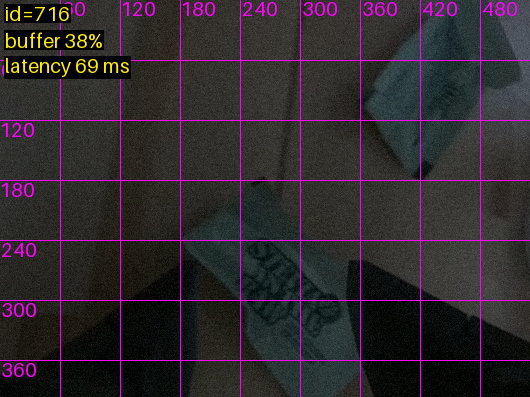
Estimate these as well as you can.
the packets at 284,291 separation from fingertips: 9 mm.
